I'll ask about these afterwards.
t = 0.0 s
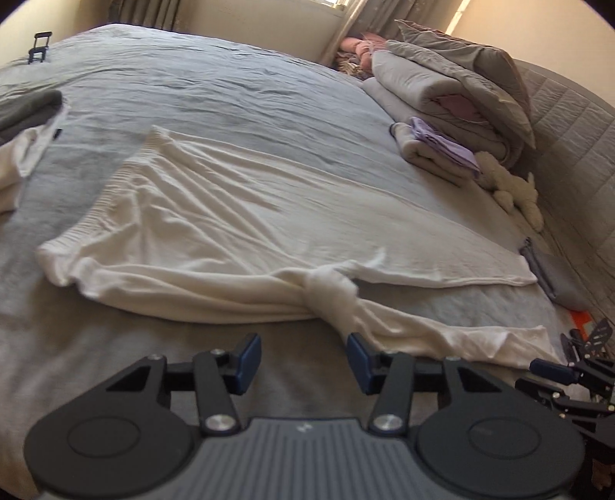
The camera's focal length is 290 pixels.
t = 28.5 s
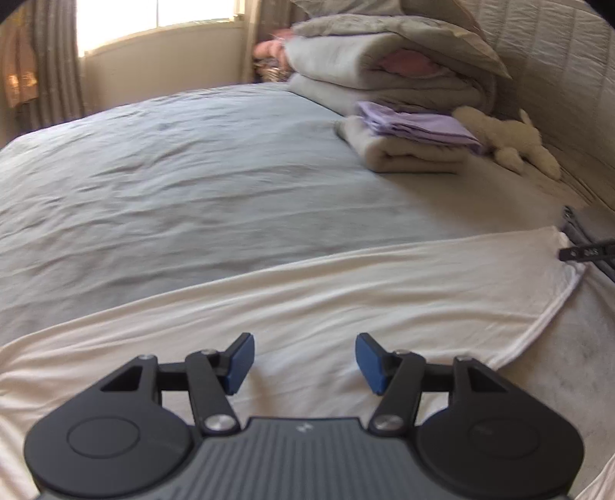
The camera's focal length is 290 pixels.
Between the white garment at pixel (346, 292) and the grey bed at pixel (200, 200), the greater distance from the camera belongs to the grey bed.
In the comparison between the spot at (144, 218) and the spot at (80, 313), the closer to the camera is the spot at (80, 313).
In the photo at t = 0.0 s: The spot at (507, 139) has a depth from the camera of 807 millimeters.
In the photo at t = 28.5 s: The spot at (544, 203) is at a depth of 392 millimeters.
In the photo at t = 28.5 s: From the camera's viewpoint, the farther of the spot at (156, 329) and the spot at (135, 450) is the spot at (156, 329).
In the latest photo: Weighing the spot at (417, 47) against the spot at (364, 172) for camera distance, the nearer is the spot at (364, 172).
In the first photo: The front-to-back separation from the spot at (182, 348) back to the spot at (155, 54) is 440 millimeters.
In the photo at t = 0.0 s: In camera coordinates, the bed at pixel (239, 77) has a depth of 589 millimeters.
